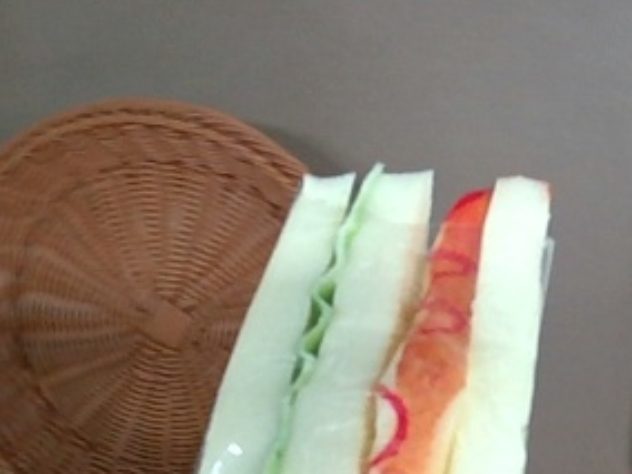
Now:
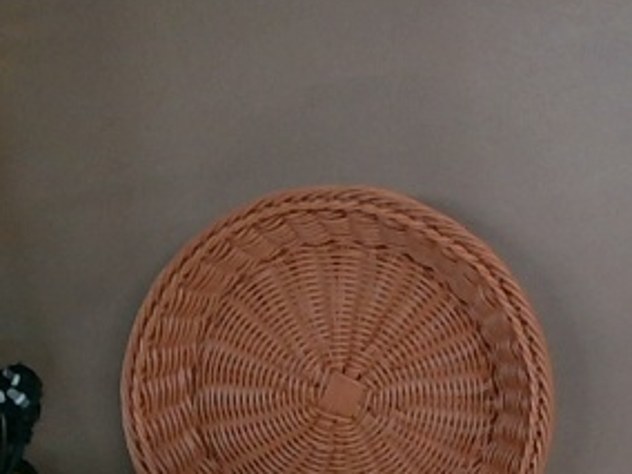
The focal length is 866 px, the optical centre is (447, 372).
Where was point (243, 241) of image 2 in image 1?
[77, 146]
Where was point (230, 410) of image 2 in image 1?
[53, 322]
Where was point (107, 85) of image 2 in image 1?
out of view
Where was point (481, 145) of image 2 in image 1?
[352, 84]
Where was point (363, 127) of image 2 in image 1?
[228, 43]
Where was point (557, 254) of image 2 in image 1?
hidden
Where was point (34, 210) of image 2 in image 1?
out of view
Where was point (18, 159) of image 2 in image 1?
out of view
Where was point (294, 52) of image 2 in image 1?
out of view
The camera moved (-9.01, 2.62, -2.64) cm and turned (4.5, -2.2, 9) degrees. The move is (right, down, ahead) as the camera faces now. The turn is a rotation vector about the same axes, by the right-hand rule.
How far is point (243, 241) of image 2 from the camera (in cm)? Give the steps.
In image 1: (77, 146)
Lens distortion: small
Without the rotation = (77, 146) rotated by (-4.5, 2.2, -9) degrees = (96, 276)
Disparity in x = 96 − 243 = -147 px
Pixels from centre = 96 − 447 = -351 px
Depth = (focal length × move right − pixels from centre × move ahead) ÷ disparity = (866 × (-9.01) − (-351) × (-2.64)) ÷ (-147) = (-7802.66 − 926.64) ÷ (-147) = -8729.3 ÷ (-147) = 59.4 cm
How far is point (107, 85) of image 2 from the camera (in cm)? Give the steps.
In image 1: out of view, so can't triangulate
Estimated depth ≈ 60.4 cm
